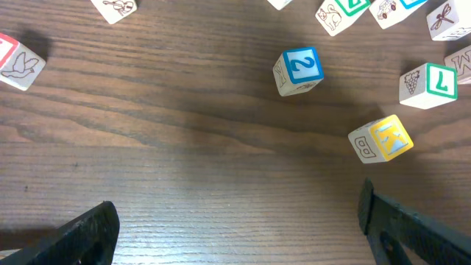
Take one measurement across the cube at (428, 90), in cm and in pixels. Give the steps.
Actual size ≈ 4.3 cm
Edges: (428, 63), (428, 108)
Size in pixels = 108 - 63 = 45 px
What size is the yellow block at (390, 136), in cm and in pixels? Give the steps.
Actual size ≈ 3.0 cm
Edges: (381, 121), (400, 154)
Size in pixels = √((400 - 381)² + (154 - 121)²) = 38 px
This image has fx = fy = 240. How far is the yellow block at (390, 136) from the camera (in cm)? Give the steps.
Depth = focal length × actual size / size in pixels = 240 × 3.0 / 38 = 18.9 cm
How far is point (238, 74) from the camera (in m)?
0.22
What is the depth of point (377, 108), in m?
0.23
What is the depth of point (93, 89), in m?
0.20
